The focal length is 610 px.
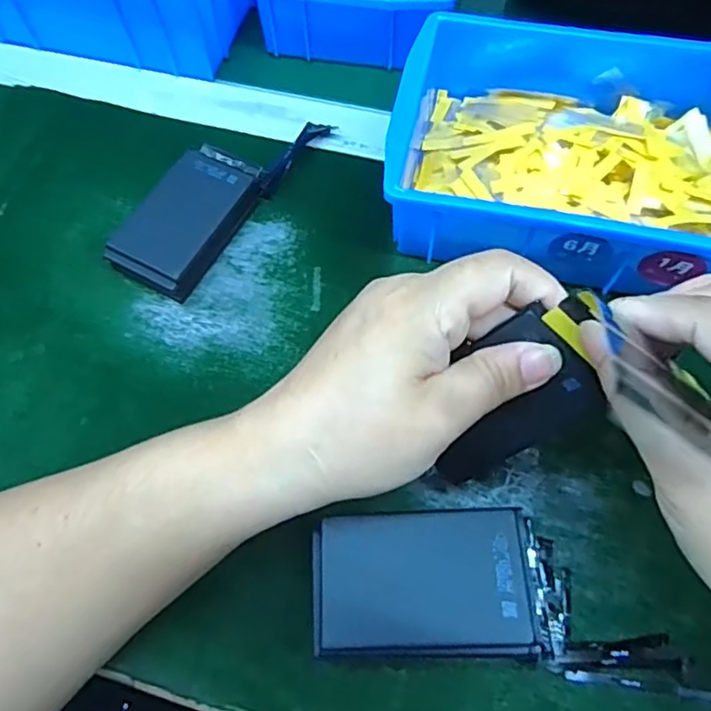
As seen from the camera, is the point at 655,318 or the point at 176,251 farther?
the point at 176,251

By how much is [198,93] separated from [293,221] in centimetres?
12.8

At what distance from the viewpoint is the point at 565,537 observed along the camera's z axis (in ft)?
0.939

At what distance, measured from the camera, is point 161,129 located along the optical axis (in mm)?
382

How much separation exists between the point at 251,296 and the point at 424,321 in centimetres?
16.1

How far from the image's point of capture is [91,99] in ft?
1.282

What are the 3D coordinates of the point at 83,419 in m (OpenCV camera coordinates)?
(-0.137, 0.031, 0.309)

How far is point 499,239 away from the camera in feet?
0.996

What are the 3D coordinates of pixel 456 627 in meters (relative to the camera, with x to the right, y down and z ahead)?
(0.036, 0.097, 0.233)

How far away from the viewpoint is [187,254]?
1.047ft

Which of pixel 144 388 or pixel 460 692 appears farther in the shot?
pixel 144 388

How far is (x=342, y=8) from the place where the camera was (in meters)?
0.368

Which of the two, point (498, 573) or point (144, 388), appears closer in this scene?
point (498, 573)

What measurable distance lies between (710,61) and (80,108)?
37.8cm

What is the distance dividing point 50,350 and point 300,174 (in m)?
0.175

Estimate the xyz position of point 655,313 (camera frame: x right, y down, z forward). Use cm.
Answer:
(9.5, -1.4, 19.7)

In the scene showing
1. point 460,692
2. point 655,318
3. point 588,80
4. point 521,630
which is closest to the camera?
point 655,318

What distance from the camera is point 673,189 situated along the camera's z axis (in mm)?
317

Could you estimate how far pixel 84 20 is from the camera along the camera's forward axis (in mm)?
383

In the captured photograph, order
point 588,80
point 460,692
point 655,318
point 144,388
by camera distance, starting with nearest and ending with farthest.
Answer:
point 655,318 < point 460,692 < point 144,388 < point 588,80

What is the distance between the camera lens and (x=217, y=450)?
20.7cm

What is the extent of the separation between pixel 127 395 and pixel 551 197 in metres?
0.245
